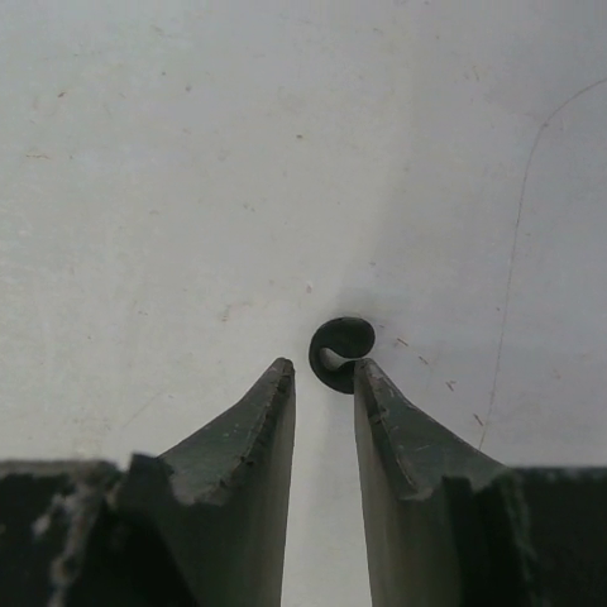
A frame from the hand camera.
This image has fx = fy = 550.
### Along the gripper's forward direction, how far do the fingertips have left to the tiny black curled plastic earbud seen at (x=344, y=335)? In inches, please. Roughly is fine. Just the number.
1

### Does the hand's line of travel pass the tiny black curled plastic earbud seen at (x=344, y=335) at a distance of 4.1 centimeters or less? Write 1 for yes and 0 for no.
1

